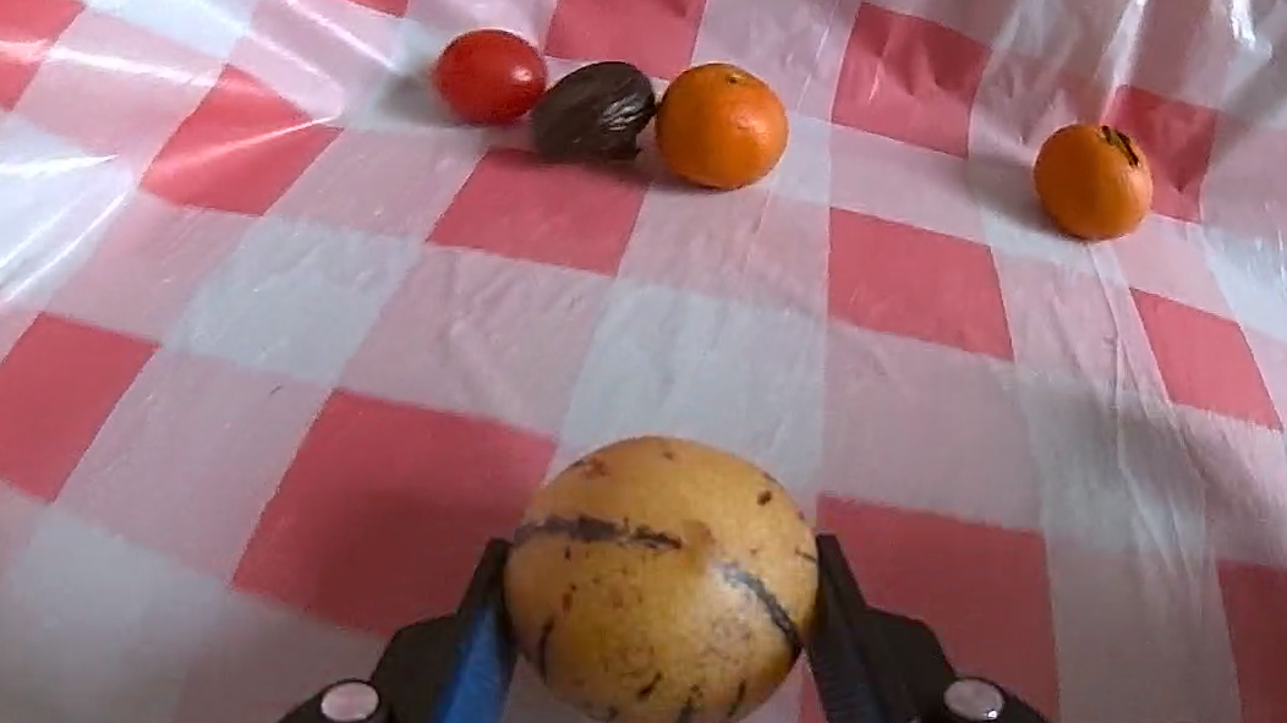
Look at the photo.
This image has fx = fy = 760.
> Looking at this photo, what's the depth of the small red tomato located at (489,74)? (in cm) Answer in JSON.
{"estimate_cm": 23.1}
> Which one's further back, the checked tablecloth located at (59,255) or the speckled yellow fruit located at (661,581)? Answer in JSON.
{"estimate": "checked tablecloth"}
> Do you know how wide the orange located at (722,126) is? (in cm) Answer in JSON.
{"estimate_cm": 4.1}
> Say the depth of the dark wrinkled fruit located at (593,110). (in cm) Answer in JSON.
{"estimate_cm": 21.9}
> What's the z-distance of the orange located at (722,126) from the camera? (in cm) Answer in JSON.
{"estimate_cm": 21.2}
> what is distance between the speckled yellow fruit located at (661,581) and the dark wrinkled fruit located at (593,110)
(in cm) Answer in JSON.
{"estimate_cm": 16.9}
